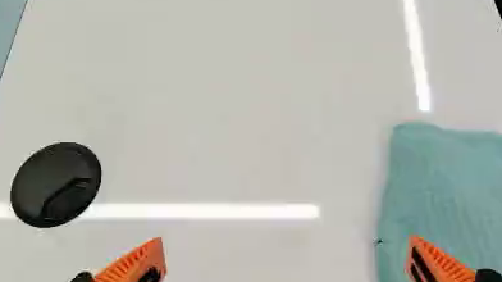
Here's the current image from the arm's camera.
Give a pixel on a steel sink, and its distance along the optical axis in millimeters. I can't see the steel sink here.
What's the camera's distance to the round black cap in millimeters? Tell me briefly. 303 mm or so.
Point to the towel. (489, 217)
